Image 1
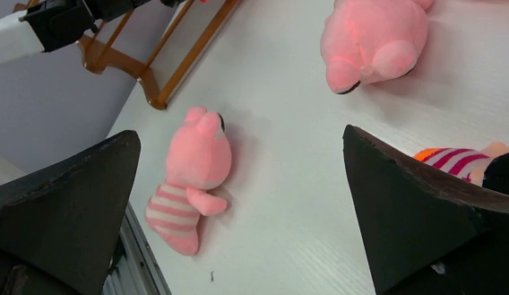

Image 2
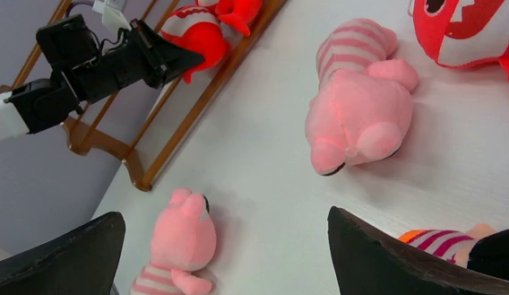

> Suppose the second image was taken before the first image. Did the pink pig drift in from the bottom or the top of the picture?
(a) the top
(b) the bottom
(b)
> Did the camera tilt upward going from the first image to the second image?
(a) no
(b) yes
(b)
